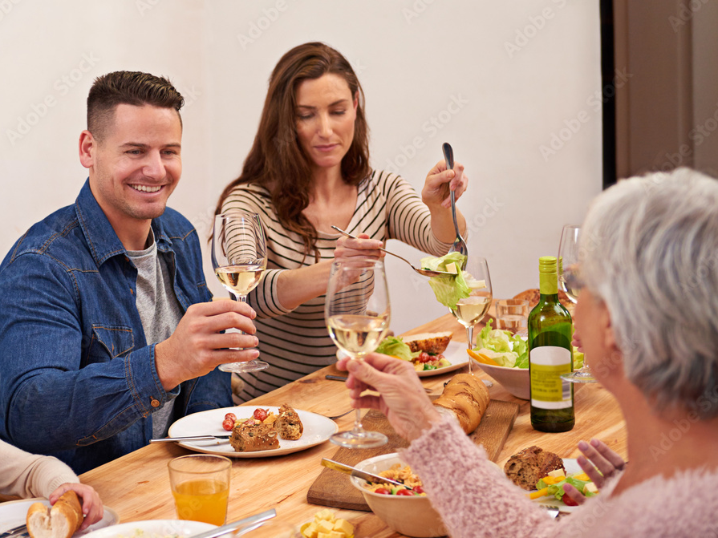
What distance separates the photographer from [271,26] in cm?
404

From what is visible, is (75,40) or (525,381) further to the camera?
(75,40)

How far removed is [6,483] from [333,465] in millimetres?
619

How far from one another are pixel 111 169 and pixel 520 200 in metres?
2.41

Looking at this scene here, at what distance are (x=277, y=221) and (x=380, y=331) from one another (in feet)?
4.41

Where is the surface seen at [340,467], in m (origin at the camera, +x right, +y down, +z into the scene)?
(-0.03, 0.30, 1.07)

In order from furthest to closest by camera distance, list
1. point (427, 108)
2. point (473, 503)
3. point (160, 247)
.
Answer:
point (427, 108)
point (160, 247)
point (473, 503)

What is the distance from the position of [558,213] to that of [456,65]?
928mm

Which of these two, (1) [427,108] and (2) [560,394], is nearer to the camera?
(2) [560,394]

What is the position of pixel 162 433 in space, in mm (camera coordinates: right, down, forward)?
(-502, 420, 1832)

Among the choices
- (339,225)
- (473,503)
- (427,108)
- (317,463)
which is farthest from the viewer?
(427,108)

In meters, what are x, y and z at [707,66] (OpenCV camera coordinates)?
(1.55, -0.90, 3.16)

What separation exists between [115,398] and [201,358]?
0.22 metres

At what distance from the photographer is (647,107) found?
328cm

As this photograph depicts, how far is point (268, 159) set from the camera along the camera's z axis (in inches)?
90.7

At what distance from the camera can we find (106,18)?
3.34 metres

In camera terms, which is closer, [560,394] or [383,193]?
[560,394]

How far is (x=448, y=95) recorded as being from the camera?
3726 mm

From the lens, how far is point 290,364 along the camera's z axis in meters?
2.29

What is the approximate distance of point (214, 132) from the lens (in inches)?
166

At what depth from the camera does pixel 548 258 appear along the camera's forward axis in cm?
138

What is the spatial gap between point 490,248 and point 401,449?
294 cm

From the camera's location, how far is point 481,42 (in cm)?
362
